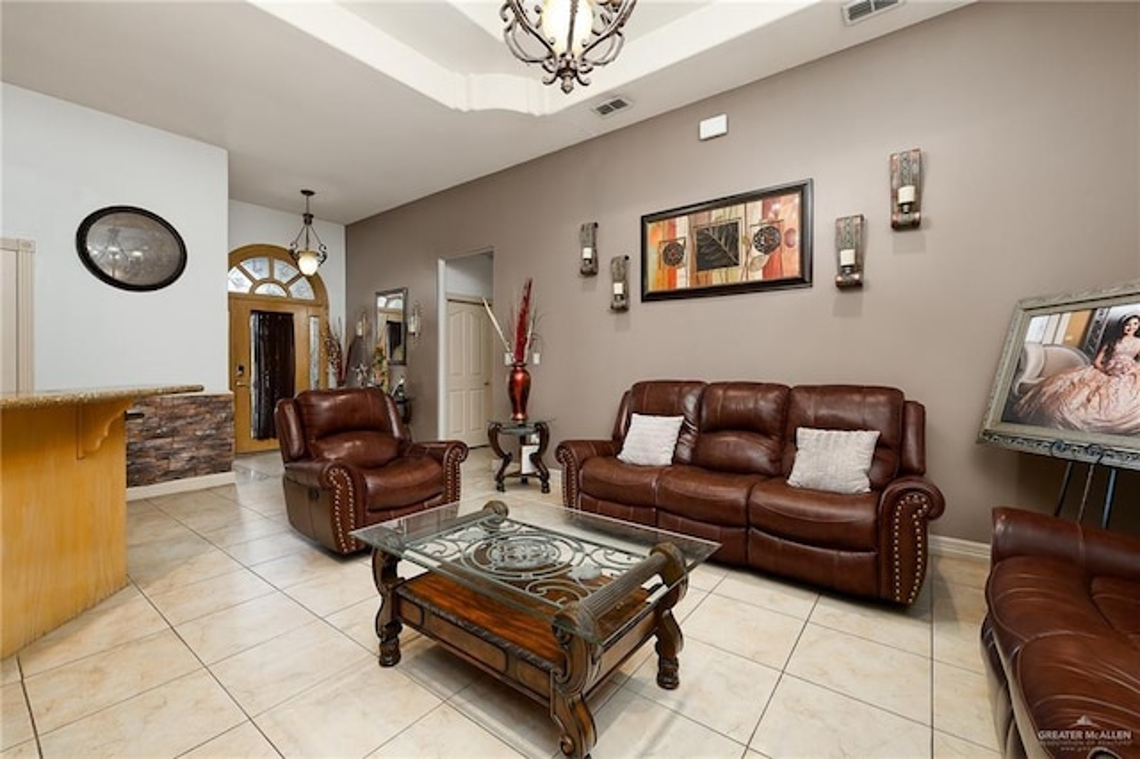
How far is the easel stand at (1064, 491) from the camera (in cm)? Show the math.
Edges: (1093, 463), (1080, 520)
Physical span ≈ 24.2 cm
Apparent span = √((1093 - 1080)² + (520 - 463)²) = 58 px
Focal length ≈ 480 px
Depth = focal length × physical span / apparent span = 480 × 24.2 / 58 = 200.3 cm
